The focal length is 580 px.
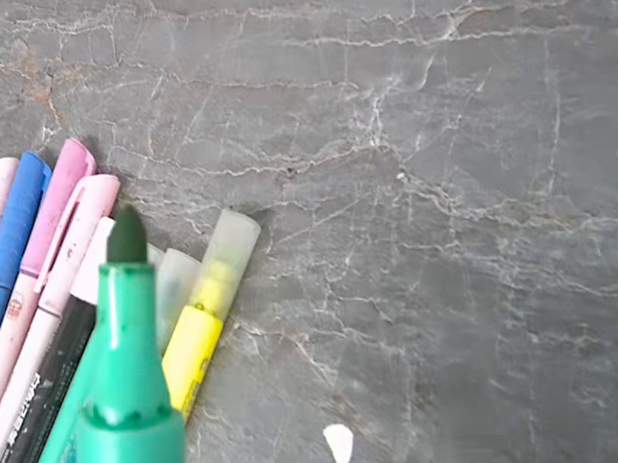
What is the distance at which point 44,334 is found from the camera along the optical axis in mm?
210

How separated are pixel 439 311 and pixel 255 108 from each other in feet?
0.32

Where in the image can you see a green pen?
(130, 461)

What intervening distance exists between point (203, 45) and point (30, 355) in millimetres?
141

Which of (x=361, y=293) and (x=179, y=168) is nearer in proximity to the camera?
(x=361, y=293)

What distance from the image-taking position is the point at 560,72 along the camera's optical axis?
22.2 centimetres

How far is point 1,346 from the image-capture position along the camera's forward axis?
0.694 ft

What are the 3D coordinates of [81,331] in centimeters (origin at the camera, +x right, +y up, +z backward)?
(-8.4, -3.6, -20.8)

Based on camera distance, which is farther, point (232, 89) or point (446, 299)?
point (232, 89)

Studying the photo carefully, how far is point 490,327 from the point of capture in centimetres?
20.1

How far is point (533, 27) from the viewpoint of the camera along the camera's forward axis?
22.9cm

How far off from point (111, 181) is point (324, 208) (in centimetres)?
8.4

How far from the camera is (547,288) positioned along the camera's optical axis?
0.20 meters

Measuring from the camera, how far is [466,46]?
23.1cm

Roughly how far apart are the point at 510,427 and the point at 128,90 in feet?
0.60

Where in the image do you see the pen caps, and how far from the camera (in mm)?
(27, 213), 230 mm

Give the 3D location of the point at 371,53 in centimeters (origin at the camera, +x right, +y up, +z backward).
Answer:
(2.0, 6.2, -23.5)

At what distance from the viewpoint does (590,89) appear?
220 mm

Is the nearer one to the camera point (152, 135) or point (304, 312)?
point (304, 312)
